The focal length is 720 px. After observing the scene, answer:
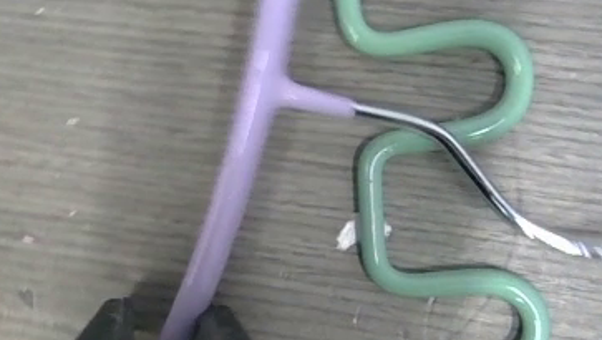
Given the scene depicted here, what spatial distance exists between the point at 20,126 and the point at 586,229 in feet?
0.375

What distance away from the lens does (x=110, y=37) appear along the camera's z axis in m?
0.144

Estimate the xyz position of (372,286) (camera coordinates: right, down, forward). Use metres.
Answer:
(0.014, 0.024, 0.148)

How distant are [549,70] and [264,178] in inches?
2.24

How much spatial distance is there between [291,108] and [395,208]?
0.028m

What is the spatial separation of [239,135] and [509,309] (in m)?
0.063

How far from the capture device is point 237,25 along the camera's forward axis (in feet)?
0.474

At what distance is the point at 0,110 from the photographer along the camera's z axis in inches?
5.69

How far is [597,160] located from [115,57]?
0.313 feet

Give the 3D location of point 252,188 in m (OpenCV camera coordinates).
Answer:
(-0.010, 0.004, 0.146)

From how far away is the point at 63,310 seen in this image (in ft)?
0.481

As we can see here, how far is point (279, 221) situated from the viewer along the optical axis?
14.6cm

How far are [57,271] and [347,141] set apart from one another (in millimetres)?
66

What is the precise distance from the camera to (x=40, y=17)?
0.471 feet

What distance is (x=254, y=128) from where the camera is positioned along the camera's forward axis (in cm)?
14.5

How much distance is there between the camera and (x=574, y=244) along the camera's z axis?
14.8 centimetres

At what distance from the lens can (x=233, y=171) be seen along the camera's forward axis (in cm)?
14.6

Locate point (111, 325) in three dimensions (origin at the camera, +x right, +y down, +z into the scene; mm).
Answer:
(-33, 27, 119)
